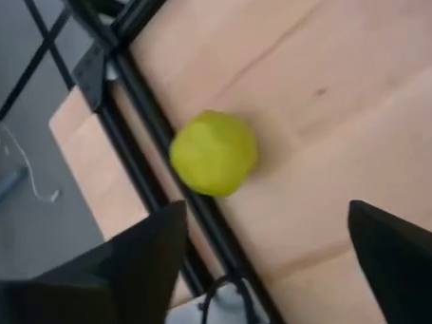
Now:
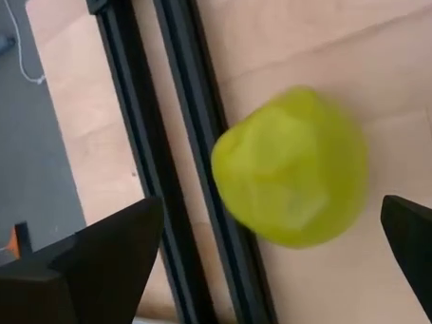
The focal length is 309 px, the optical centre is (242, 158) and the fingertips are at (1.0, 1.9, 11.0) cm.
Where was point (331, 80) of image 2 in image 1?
[231, 105]
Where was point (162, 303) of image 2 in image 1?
[184, 295]
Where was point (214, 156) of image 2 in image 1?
[171, 155]
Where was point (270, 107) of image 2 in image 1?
[190, 122]
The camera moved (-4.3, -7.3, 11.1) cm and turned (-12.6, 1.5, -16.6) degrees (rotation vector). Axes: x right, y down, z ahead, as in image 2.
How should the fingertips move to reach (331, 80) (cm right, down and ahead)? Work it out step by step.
In image 1: (231, 105)
Lens distortion: small
With the camera's turn undone = (231, 105) rotated by (12.6, -1.5, 16.6) degrees = (249, 30)
Shift in x = 249 - 331 = -82 px
Pixels from centre = 249 - 242 = 7 px
Depth = (focal length * move right - pixels from centre * move ahead) / shift = (309 * (-4.3) - 7 * 11.1) / (-82) = (-1328.7 - 77.7) / (-82) = -1406.4 / (-82) = 17.2 cm
Right of the camera = (x - centre x) * depth / focal length = (331 - 242) * 17.2 / 309 = 5.0 cm
Down from the camera = (y - centre y) * depth / focal length = (80 - 158) * 17.2 / 309 = -4.3 cm
From the fingertips = (right, down, depth) - fingertips = (5.0, -4.3, 17.2) - (1.0, 1.9, 11.0) = (4.0, -6.2, 6.2) cm
Would closing now pinch that exact spot? no
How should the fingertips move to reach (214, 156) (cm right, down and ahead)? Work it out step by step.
In image 1: (171, 155)
Lens distortion: small
With the camera's turn undone = (171, 155) rotated by (12.6, -1.5, 16.6) degrees = (174, 64)
Shift in y = 64 - 156 = -92 px
Pixels from centre = 64 - 158 = -94 px
Depth = (focal length * move down - pixels from centre * move ahead) / shift = (309 * (-7.3) - (-94) * 11.1) / (-92) = (-2255.7 - (-1043.4)) / (-92) = -1212.3 / (-92) = 13.2 cm
Right of the camera = (x - centre x) * depth / focal length = (214 - 242) * 13.2 / 309 = -1.2 cm
Down from the camera = (y - centre y) * depth / focal length = (156 - 158) * 13.2 / 309 = -0.1 cm
From the fingertips = (right, down, depth) - fingertips = (-1.2, -0.1, 13.2) - (1.0, 1.9, 11.0) = (-2.2, -2.0, 2.2) cm
Would closing now pinch that exact spot? no
